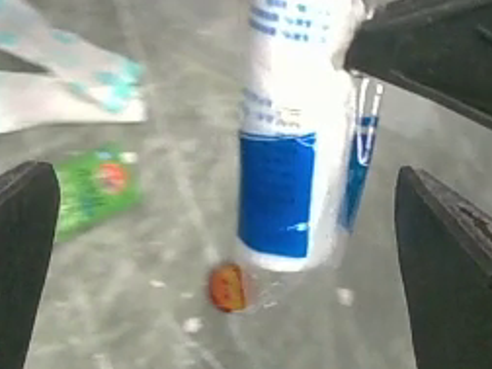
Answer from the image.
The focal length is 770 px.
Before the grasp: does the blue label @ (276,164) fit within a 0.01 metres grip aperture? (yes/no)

no

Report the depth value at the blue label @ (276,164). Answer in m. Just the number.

0.207

